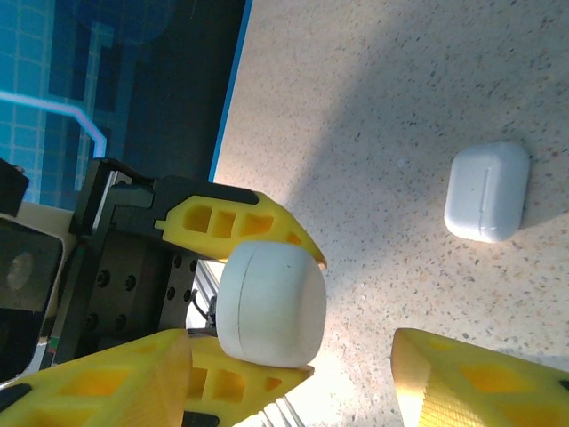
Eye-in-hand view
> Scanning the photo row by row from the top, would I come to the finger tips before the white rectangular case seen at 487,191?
No.
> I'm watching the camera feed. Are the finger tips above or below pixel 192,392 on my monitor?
Above.
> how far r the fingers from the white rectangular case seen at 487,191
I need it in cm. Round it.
16 centimeters.
